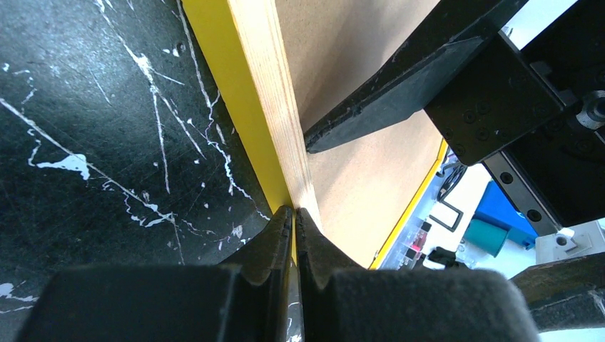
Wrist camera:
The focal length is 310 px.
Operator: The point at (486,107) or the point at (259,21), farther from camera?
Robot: the point at (486,107)
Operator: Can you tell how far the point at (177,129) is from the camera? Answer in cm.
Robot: 9.7 centimeters
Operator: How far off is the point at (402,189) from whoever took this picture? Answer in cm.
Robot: 37.3 centimeters
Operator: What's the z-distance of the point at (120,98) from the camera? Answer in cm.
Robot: 7.9 centimeters
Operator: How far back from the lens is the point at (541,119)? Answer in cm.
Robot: 11.9 centimeters
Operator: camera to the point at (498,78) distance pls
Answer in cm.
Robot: 12.7 centimeters
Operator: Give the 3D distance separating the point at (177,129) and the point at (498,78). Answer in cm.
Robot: 12.8 centimeters
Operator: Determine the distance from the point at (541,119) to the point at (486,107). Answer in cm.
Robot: 2.1 centimeters
